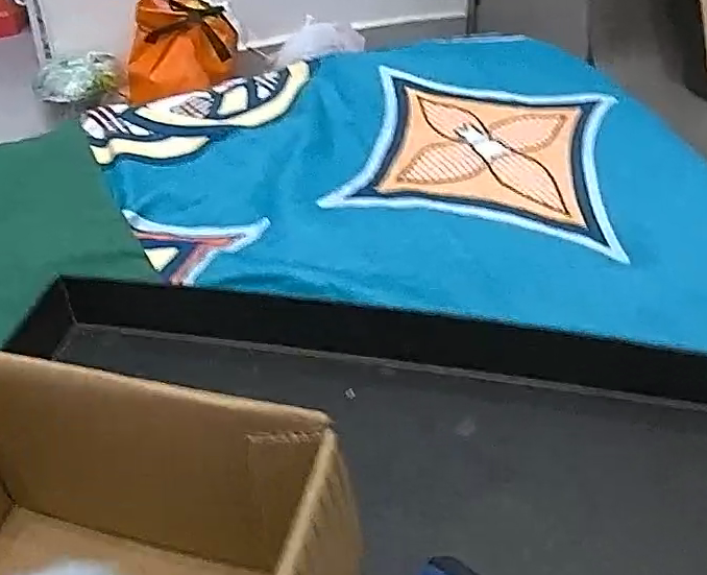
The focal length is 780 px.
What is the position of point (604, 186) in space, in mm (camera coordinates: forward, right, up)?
(482, 163, 67)

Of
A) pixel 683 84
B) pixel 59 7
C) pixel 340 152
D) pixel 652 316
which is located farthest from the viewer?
pixel 59 7

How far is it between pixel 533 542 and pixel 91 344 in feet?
0.786

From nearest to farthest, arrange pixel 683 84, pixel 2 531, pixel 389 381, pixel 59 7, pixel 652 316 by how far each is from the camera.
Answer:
pixel 2 531
pixel 389 381
pixel 652 316
pixel 683 84
pixel 59 7

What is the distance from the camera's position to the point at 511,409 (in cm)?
34.7

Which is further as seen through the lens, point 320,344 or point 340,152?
point 340,152

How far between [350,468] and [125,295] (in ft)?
0.483

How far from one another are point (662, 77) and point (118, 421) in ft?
2.088

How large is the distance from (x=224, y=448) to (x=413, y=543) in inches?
4.05

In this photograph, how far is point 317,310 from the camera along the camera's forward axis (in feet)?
1.189

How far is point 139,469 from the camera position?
0.834 ft

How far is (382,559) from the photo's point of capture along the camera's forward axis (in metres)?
0.292

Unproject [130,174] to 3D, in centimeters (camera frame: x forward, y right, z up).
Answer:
(50.7, -14.8, 7.8)

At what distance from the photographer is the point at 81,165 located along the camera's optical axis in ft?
1.712

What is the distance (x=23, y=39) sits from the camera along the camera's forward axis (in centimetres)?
181.1

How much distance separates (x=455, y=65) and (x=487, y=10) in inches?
45.05

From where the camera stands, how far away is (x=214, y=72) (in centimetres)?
131.0

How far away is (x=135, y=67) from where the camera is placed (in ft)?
4.363

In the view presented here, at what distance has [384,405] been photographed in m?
0.352

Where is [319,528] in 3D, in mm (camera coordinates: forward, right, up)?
(201, -8, -64)

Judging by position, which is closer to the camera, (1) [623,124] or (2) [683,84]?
(1) [623,124]

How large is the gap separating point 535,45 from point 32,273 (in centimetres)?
45.0

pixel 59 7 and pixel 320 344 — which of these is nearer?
pixel 320 344
